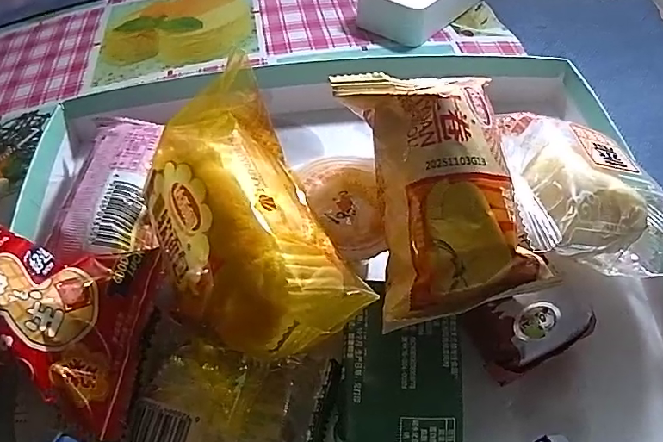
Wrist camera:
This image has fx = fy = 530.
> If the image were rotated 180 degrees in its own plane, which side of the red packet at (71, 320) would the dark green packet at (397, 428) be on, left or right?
left
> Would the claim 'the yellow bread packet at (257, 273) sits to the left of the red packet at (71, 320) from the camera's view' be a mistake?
yes
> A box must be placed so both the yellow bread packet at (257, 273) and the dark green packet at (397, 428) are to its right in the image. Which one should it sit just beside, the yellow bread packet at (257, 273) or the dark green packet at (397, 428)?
the yellow bread packet
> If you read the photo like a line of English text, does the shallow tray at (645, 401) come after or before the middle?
after
